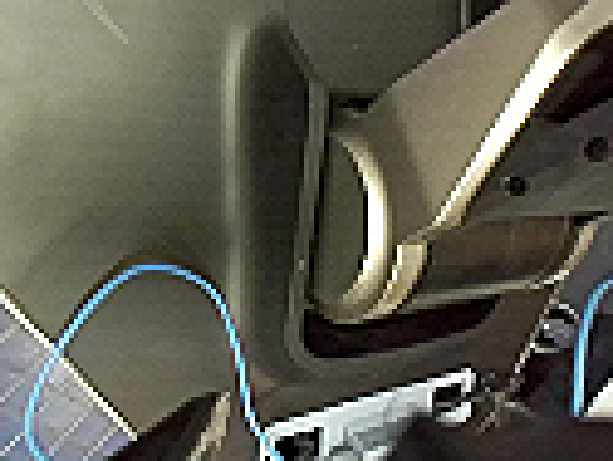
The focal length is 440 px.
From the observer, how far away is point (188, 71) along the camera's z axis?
240 mm

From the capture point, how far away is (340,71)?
0.321 m

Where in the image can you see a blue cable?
(149, 267)

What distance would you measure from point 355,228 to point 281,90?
0.087 metres

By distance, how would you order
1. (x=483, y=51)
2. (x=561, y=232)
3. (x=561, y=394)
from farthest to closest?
(x=561, y=394) > (x=561, y=232) > (x=483, y=51)

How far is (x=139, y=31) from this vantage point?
0.736ft

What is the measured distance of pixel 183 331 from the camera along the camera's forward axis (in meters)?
0.263

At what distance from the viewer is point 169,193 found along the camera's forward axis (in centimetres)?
24.5

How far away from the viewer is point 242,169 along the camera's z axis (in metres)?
0.259

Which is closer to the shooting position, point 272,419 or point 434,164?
point 434,164

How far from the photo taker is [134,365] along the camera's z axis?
25.1 centimetres

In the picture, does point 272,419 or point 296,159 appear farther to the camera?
point 272,419

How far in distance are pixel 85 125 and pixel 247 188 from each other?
0.305 feet

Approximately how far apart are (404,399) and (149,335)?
22.6 cm

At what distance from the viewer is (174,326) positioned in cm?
25.8

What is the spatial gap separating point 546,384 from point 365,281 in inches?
34.75

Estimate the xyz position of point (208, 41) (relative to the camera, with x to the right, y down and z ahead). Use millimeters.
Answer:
(-55, -105, 243)

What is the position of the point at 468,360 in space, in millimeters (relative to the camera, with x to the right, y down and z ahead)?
(147, 119, 410)
